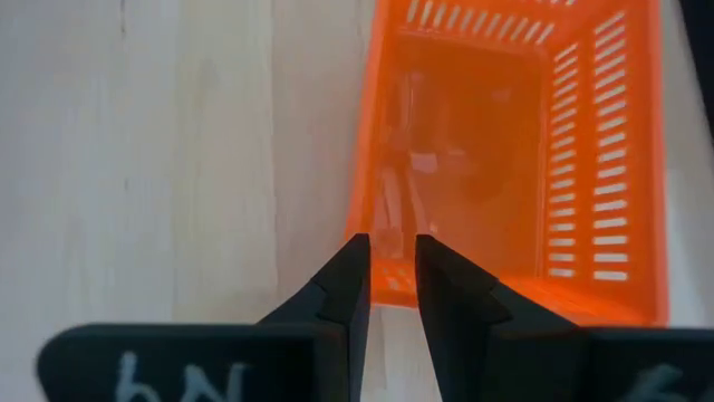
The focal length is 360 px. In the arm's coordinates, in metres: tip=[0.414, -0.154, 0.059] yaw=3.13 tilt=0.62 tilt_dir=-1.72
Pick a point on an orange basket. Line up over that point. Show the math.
Orange basket: pixel (509, 144)
Spot straight below the gripper: (371, 269)
Gap right in the picture ≈ 0.077 m
Gap up in the picture ≈ 0.067 m
Picture right, in the arm's axes = (cos(yaw), sin(yaw)) = (cos(3.13), sin(3.13)) = (-1.000, 0.012)
Picture up, in the arm's axes = (-sin(yaw), cos(yaw)) = (-0.012, -1.000)
Move = gap right * picture right + gap up * picture up = 0.077 * (-1.000, 0.012) + 0.067 * (-0.012, -1.000) = (-0.078, -0.066) m
Goal = tip + move = (0.414, -0.154) + (-0.078, -0.066) = (0.336, -0.220) m
Distance to move = sqrt((-0.078)^2 + (-0.066)^2) = 0.102 m
Already lined up (within 0.02 m)? 0.102 >= 0.02, so no
